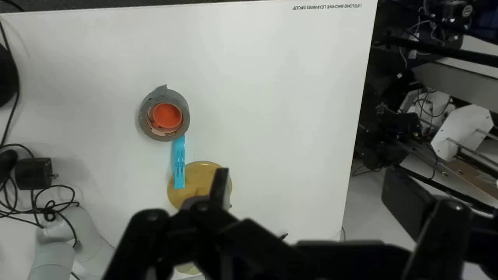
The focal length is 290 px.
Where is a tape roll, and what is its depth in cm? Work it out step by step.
Pixel: (163, 114)
Opposite edges: (151, 137), (178, 92)
Size in pixels = √((178 − 151)² + (137 − 92)²) = 52 px
Physical size ≈ 11.0 cm
Distance from the camera = focal length × physical size ÷ size in pixels = 290 × 11.0 ÷ 52 = 61.3 cm
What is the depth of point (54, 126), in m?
0.592
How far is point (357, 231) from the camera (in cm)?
119.8
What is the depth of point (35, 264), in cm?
56.9
